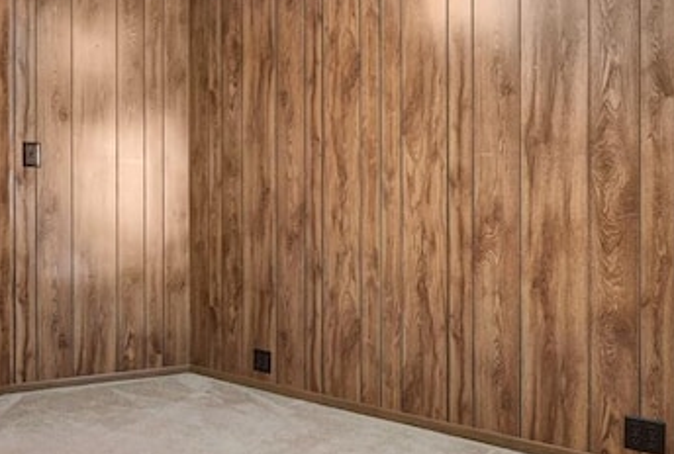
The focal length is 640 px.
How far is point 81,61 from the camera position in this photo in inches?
145

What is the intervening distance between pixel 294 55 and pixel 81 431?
7.12 ft

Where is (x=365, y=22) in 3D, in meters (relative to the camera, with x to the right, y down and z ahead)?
(0.13, -1.00, 3.19)

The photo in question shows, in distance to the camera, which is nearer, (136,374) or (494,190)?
(494,190)

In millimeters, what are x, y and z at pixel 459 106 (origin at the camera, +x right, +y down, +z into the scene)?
(531, -528, 2875)

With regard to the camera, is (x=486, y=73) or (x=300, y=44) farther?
(x=300, y=44)

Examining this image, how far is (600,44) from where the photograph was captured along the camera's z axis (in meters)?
2.53

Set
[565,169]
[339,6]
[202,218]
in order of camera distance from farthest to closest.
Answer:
[202,218]
[339,6]
[565,169]

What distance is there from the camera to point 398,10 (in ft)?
10.1

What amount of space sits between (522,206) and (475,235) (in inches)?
9.5

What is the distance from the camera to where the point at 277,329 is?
11.8 feet

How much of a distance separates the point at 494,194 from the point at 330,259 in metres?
0.95

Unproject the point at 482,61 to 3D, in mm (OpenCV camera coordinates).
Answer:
(617, -706, 2807)

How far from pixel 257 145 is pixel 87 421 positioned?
172 cm

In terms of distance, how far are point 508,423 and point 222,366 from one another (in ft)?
5.89

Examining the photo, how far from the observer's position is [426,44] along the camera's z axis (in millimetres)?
2973

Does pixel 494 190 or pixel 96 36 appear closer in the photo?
pixel 494 190

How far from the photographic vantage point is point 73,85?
3658mm

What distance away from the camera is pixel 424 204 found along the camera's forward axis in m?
2.99

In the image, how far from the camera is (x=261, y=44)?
363cm

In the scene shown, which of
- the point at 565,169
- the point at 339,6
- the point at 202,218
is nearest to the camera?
the point at 565,169

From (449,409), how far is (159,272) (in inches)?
78.6

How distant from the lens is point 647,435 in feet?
7.94
